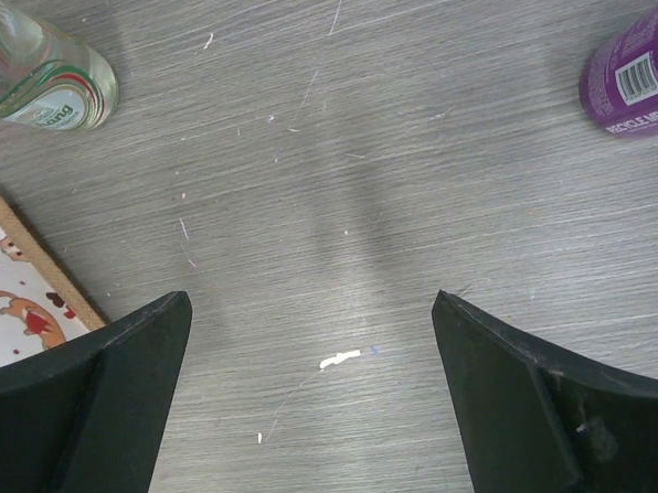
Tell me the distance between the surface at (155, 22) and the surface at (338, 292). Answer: About 237 millimeters.
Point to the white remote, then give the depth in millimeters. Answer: I can't answer that: there isn't a white remote in the photo.
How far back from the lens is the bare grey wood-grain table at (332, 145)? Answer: About 301 millimeters from the camera.
